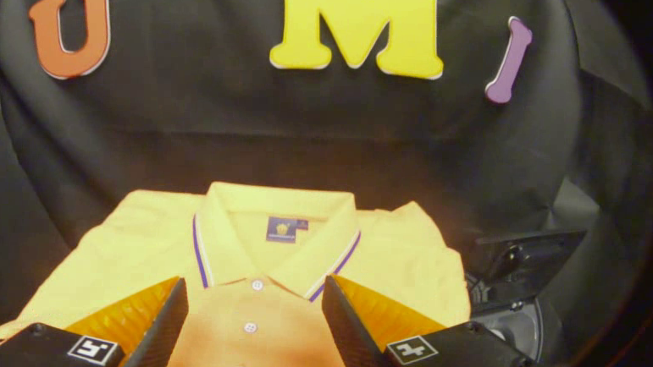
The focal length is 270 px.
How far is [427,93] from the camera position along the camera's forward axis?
0.560 metres

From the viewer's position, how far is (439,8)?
0.423 metres

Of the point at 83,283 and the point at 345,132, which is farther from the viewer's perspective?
the point at 345,132

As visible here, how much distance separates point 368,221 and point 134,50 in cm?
55.5

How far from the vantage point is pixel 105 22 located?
31.6 centimetres

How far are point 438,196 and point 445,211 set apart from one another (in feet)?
0.302

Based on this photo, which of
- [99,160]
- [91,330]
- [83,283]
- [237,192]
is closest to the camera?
[91,330]

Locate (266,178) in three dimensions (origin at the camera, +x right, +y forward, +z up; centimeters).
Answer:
(-14.1, 63.2, 1.2)

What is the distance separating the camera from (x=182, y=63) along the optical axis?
427 mm

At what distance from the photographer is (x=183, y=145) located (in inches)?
21.30

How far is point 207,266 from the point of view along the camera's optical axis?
0.198m

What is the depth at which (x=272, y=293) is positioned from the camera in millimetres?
188

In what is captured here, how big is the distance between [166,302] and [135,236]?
15.4cm

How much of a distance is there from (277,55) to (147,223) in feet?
1.327

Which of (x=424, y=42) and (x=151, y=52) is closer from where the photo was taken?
(x=151, y=52)

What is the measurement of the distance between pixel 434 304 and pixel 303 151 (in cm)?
47.3

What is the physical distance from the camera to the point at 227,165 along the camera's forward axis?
1.946 feet

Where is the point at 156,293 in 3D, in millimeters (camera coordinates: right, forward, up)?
(-79, 103, -64)

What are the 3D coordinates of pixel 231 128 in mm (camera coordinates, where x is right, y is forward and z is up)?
(-196, 537, 133)

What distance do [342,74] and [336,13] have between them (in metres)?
0.145

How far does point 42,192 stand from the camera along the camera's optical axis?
0.484 metres

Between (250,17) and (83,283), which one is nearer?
(83,283)

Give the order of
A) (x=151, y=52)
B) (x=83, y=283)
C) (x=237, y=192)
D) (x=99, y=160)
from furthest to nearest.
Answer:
1. (x=99, y=160)
2. (x=151, y=52)
3. (x=237, y=192)
4. (x=83, y=283)
